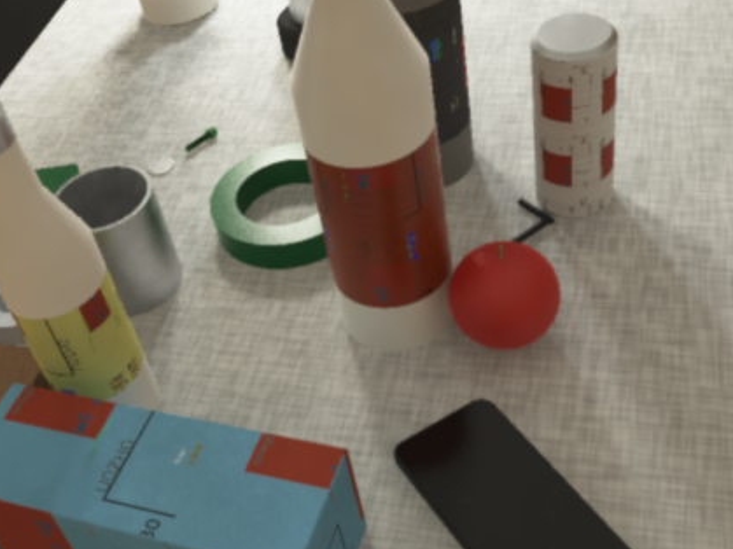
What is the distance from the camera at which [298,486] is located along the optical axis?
1.680 feet

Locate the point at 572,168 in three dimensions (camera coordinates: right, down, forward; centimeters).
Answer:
(13.6, -7.0, 69.7)

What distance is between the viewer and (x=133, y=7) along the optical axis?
3.440 ft

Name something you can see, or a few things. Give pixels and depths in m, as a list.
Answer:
- phone (518, 518): 0.558 m
- box (165, 509): 0.513 m
- bottle (49, 268): 0.546 m

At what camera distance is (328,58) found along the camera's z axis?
53.1 cm

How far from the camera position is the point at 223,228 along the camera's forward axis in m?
0.740

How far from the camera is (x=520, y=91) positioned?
33.37 inches

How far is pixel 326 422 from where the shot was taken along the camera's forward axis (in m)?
0.632

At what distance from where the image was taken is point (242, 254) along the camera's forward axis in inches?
29.11

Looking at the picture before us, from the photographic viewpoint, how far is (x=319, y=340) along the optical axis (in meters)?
0.682

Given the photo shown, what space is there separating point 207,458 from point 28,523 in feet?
0.338

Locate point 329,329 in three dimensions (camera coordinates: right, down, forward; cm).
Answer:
(-2.4, 3.6, 68.8)
